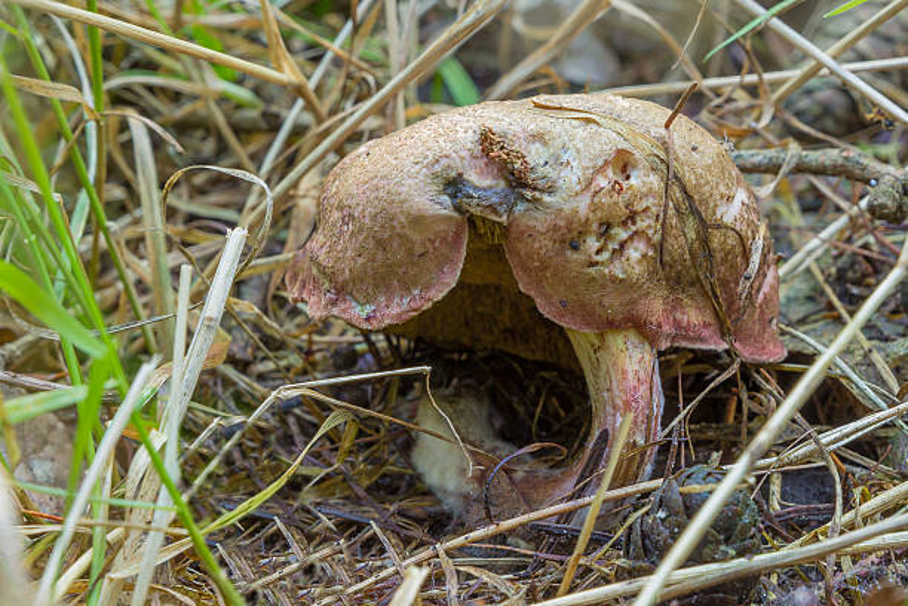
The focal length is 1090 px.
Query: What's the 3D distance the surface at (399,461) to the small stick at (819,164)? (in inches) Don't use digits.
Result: three inches
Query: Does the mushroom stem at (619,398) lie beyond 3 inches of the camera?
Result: yep
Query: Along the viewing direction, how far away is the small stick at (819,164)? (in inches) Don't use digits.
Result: seven inches
